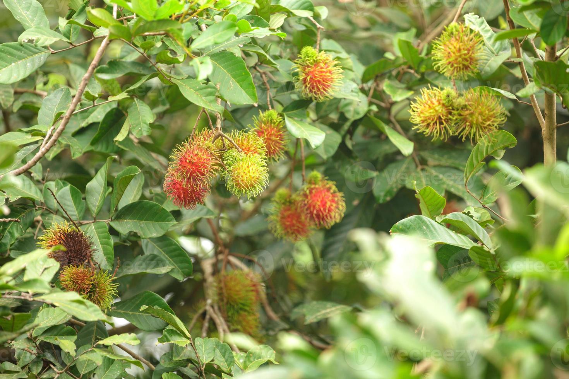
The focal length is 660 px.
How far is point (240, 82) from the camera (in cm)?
62.9
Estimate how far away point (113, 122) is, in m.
0.72
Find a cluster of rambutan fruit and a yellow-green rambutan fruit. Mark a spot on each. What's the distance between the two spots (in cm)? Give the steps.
Cluster of rambutan fruit: pixel (451, 102), depth ~ 69.9 cm
Yellow-green rambutan fruit: pixel (457, 52), depth ~ 70.1 cm
Offset across the image ~ 5.4 cm
Depth offset = 70.1 - 69.9 = 0.2 cm
Total distance = sqrt(offset across the image**2 + depth offset**2) = sqrt(5.4**2 + 0.2**2) = 5.4 cm
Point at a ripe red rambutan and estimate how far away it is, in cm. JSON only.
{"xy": [322, 201], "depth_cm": 74.3}
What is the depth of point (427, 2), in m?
0.99
